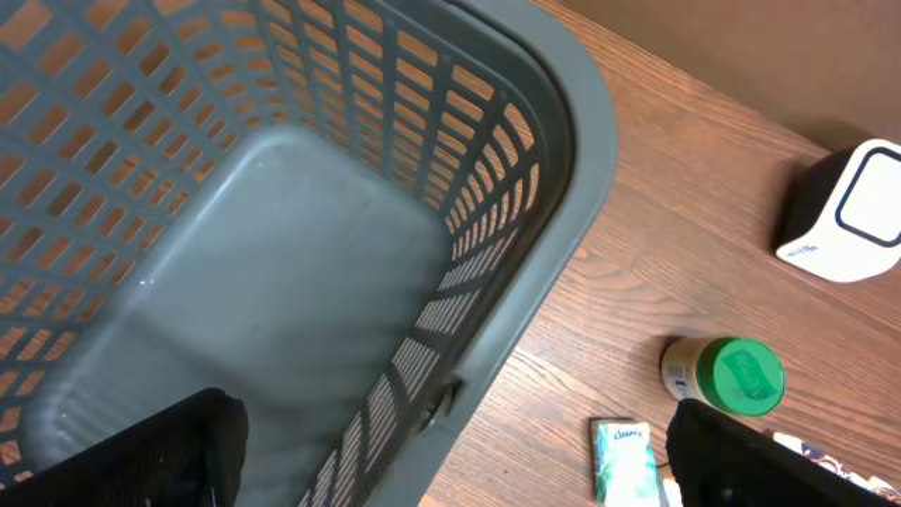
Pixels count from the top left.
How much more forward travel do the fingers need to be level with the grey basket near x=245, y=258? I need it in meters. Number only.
0.302

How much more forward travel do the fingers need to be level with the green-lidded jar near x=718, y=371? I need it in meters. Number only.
0.230

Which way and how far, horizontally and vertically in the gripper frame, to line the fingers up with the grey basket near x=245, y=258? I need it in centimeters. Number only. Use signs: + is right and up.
-18.9, -11.5

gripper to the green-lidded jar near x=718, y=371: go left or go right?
right

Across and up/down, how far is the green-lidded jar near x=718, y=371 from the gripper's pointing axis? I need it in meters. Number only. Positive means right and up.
0.225, -0.185

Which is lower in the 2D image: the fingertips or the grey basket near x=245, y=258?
the fingertips

